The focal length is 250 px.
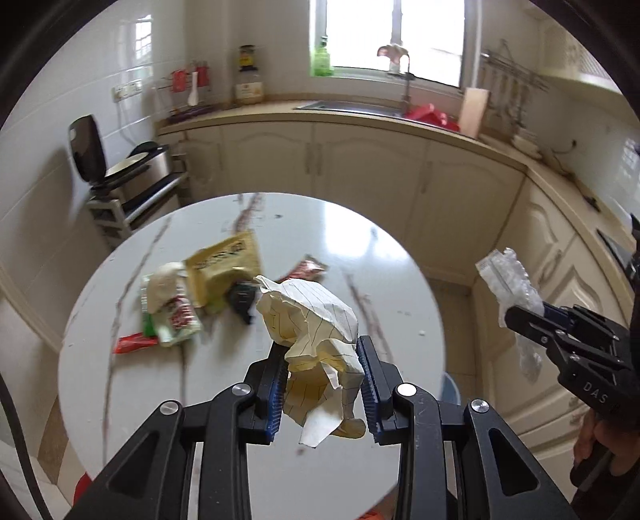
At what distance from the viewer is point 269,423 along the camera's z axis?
7.0 centimetres

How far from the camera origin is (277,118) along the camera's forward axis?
80.7 centimetres

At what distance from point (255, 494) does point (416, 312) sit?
0.257 m

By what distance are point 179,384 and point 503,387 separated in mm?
926

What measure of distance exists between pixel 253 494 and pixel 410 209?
3.267 feet

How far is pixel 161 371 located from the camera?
0.230 metres

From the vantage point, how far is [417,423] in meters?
0.062

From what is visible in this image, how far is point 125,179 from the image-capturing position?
25.20 inches

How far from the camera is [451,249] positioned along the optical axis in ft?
3.273

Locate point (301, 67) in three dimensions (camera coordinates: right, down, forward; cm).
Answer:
(-9.2, -113.7, 101.9)

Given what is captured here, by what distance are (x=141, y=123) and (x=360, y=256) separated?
120.7cm

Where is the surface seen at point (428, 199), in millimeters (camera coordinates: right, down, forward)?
(416, -307, 881)

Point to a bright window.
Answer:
(392, 36)

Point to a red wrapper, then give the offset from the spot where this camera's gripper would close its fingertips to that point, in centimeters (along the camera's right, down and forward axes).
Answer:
[133, 343], offset (-21.6, 3.9, 10.6)

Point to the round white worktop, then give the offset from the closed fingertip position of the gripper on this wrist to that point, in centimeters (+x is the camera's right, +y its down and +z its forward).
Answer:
[217, 373], offset (-10.3, 6.1, 10.4)

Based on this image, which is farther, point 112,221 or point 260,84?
point 260,84

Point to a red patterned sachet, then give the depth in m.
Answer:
[305, 270], 0.332 m

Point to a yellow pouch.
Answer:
(224, 268)

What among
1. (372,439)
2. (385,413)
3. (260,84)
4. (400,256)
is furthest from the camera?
(260,84)

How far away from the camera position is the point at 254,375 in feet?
0.295

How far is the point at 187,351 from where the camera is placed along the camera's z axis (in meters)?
0.250

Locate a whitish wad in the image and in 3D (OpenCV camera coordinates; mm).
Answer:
(161, 282), at (-178, 3, 253)

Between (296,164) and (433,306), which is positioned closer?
(433,306)
